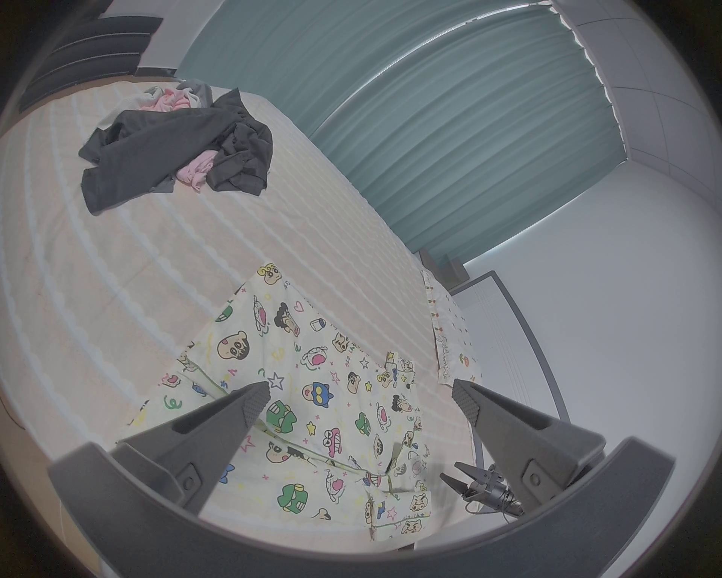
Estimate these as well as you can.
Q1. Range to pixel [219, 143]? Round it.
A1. That's 31cm.

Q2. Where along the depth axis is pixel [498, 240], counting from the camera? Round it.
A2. Around 154cm.

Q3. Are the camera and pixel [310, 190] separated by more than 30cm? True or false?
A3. true

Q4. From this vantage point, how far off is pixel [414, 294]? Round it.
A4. Depth: 96cm.

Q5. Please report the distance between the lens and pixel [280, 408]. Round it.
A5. Close to 25cm.

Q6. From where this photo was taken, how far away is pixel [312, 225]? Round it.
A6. About 56cm from the camera.

